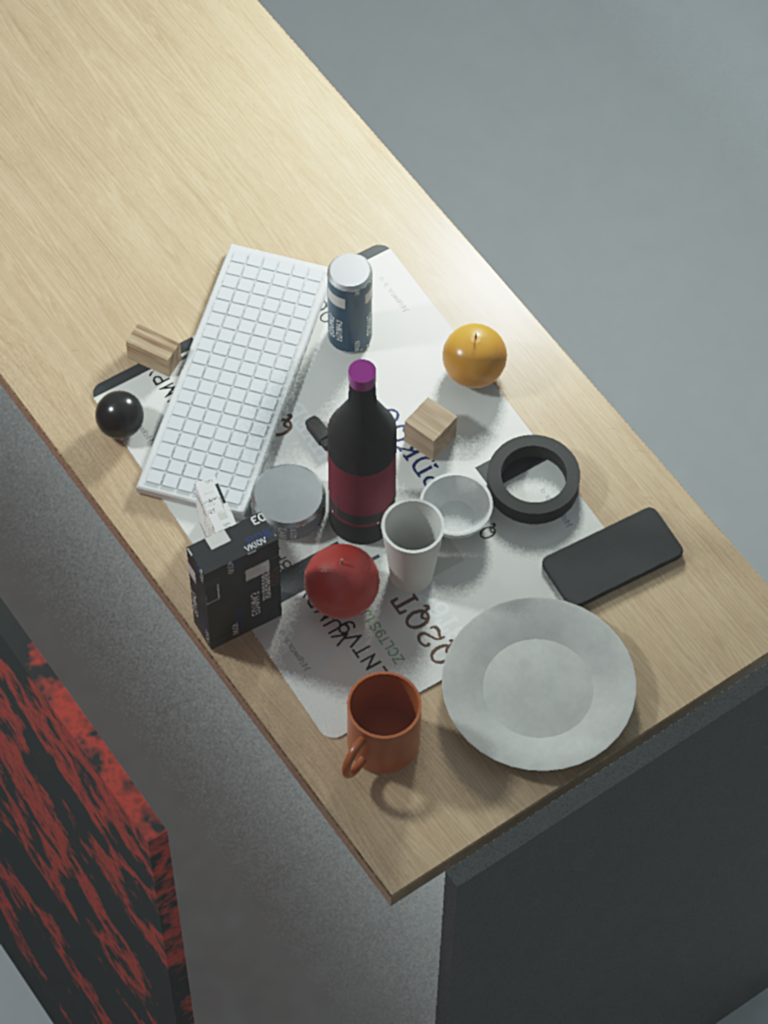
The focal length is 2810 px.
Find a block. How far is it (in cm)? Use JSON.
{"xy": [153, 350], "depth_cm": 328.5}
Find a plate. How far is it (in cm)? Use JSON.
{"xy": [538, 683], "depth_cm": 310.2}
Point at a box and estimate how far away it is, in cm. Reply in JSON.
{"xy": [235, 580], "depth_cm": 302.4}
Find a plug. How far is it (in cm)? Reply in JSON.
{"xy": [317, 431], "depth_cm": 325.2}
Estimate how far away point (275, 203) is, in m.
3.44
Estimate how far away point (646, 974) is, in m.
3.36
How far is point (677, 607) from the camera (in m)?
3.16
